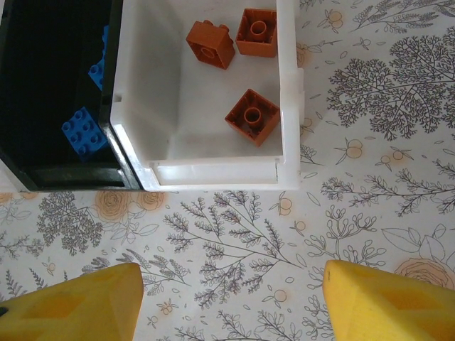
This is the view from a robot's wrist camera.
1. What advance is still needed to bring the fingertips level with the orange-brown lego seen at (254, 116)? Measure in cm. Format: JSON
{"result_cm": 15.0}
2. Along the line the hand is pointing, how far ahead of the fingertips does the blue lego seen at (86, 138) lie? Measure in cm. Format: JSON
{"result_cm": 17.6}
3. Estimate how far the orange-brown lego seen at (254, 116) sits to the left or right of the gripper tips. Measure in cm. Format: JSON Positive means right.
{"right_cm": 2.0}
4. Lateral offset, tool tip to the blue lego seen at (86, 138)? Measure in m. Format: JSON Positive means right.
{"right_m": -0.133}
